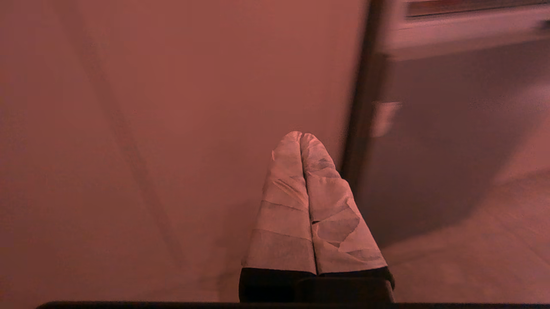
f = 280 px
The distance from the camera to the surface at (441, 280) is nine hundred forty-nine millimetres.
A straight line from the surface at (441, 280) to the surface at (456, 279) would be fifty-four millimetres long.
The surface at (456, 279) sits nine hundred fifty-two millimetres from the camera.
